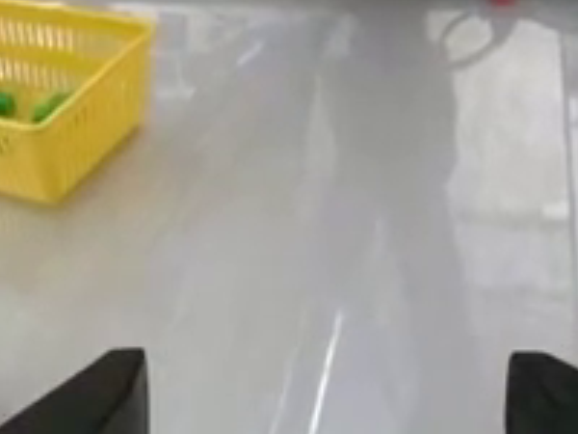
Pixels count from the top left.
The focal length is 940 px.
What's the camera's distance to pixel (278, 67)?
Answer: 22.4 inches
From pixel (79, 166), how far is pixel (559, 267)?
Answer: 9.4 inches
Which one is closer to the lens, pixel (122, 313) or pixel (504, 67), in this image?
Answer: pixel (122, 313)
Estimate the distance from the camera to pixel (249, 325).
Answer: 15.7 inches
How do pixel (559, 267) and pixel (567, 39) compare, which is closer to the camera?
Answer: pixel (559, 267)
What's the z-distance of pixel (79, 166) from the camera?
Answer: 18.8 inches
What's the spatial distance between pixel (567, 39) and pixel (278, 67)?
Answer: 6.9 inches
